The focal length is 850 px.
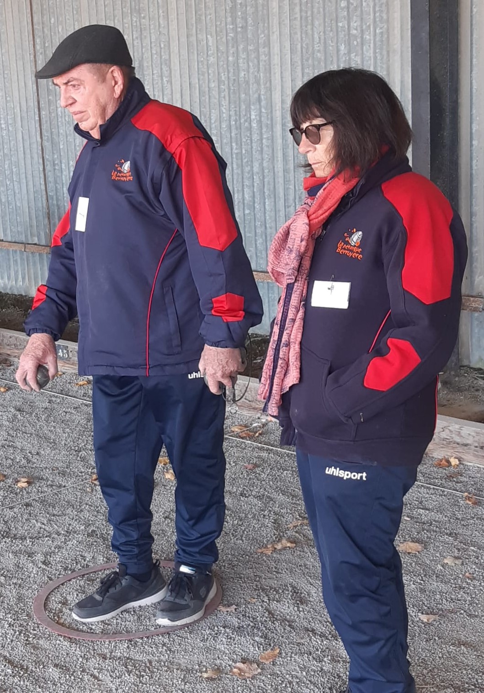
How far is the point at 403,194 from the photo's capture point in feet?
6.88

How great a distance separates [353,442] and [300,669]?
1.16 metres

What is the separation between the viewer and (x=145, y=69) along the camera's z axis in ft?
24.6

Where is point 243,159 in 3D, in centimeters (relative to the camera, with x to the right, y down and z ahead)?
(2, -155, 703)

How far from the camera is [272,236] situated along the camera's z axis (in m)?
6.91

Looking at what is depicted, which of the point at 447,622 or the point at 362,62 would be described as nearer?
the point at 447,622

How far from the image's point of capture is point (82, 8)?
7898 mm

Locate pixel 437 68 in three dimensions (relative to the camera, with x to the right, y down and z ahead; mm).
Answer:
(1255, -1788, 5453)

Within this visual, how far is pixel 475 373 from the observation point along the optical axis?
5992mm

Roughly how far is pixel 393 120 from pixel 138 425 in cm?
156

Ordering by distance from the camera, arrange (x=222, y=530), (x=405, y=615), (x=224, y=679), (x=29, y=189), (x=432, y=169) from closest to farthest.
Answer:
(x=405, y=615)
(x=224, y=679)
(x=222, y=530)
(x=432, y=169)
(x=29, y=189)

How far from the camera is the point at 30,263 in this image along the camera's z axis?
909 centimetres

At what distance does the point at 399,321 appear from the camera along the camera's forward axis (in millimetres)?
2102

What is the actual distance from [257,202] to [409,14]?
198 cm

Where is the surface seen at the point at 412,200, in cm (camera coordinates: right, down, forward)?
(42, -36, 208)

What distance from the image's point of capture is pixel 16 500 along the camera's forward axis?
4.57 m

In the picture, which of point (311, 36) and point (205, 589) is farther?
point (311, 36)

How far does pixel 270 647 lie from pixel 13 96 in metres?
7.29

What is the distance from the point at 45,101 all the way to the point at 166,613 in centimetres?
650

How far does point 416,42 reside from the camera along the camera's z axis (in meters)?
5.44

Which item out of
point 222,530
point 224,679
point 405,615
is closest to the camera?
point 405,615

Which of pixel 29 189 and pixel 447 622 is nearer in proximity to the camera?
pixel 447 622

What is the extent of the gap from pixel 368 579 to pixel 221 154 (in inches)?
218
